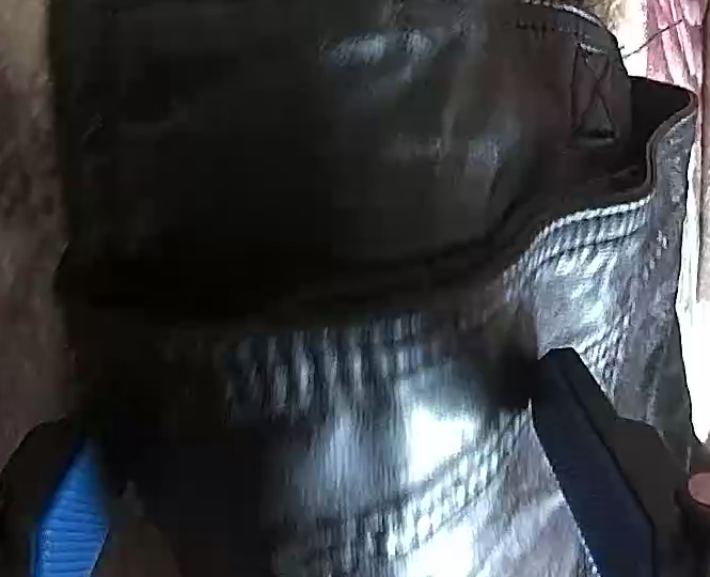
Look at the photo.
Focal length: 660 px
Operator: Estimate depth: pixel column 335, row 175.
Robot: Roughly 87 mm.
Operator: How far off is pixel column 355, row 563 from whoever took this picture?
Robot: Roughly 99 mm.
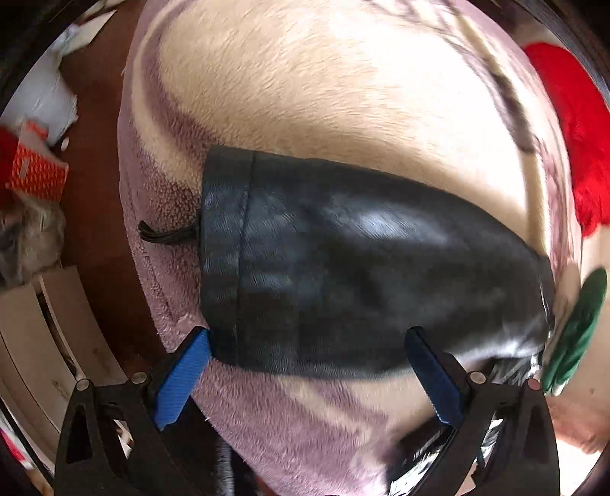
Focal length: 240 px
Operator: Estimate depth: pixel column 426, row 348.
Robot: Roughly 86 mm.
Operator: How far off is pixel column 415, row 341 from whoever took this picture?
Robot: Roughly 96 mm.
